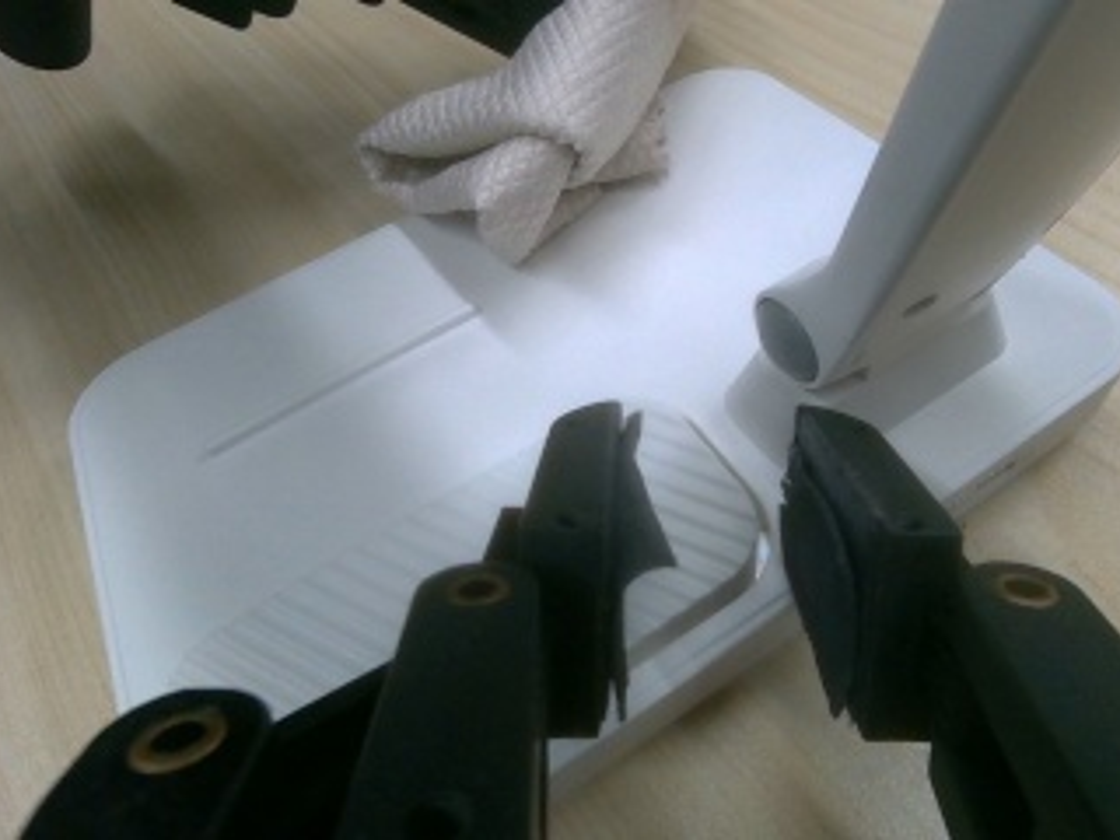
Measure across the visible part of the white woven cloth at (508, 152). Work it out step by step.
Physical size ≈ 6.7 cm
Edge pixels: (414, 212), (678, 46)
Size in the image = √((678 − 414)² + (212 − 46)²) = 312 px
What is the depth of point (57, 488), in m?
0.155
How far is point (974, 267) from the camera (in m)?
0.090
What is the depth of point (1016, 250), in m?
0.096
